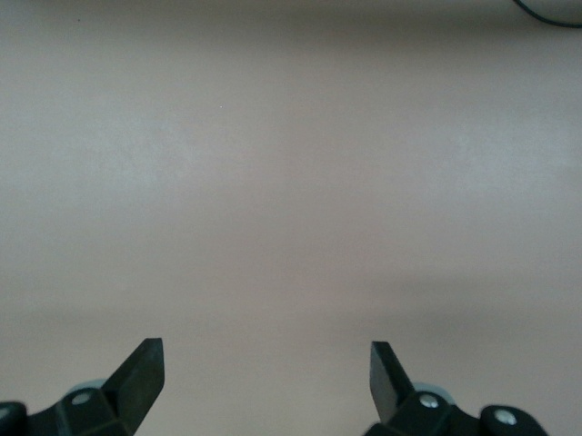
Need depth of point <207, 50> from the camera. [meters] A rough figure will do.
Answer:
Roughly 0.58 m
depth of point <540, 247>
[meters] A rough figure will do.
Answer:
Roughly 0.61 m
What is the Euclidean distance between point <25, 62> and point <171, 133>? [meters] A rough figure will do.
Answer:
Roughly 0.26 m
